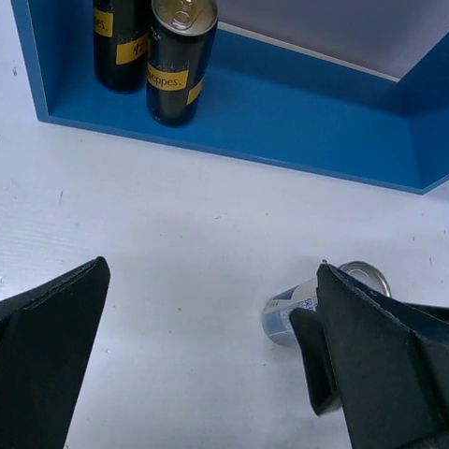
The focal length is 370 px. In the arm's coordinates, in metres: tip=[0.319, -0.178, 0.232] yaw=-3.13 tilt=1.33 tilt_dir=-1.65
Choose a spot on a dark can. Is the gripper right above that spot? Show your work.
Dark can: pixel (184, 23)
Going straight down, the gripper lands at: (137, 339)
Gap right in the picture ≈ -0.012 m (as if seen from straight overhead; perspective puts the point's pixel right of the landing spot)
Gap up in the picture ≈ 0.215 m
Picture right, in the arm's axes = (cos(yaw), sin(yaw)) = (cos(-3.13), sin(-3.13)) = (-1.000, -0.012)
Picture up, in the arm's axes = (-sin(yaw), cos(yaw)) = (0.012, -1.000)
Move = gap right · picture right + gap up · picture up = -0.012 · (-1.000, -0.012) + 0.215 · (0.012, -1.000) = (0.015, -0.215) m
New position = tip + move = (0.319, -0.178) + (0.015, -0.215) = (0.334, -0.393) m
Distance to move = √(0.015² + (-0.215)²) = 0.216 m
Lined up (within 0.02 m)? 0.216 ≥ 0.02, so no
